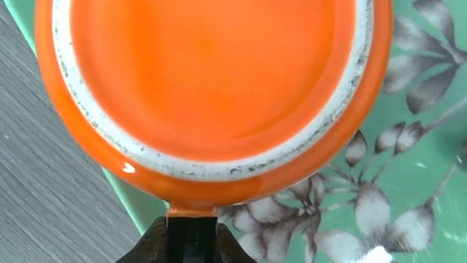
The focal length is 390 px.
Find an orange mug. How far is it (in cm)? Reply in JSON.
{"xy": [213, 61], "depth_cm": 10.7}
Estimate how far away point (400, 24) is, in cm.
15.6
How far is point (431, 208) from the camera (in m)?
0.163
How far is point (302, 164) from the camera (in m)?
0.103
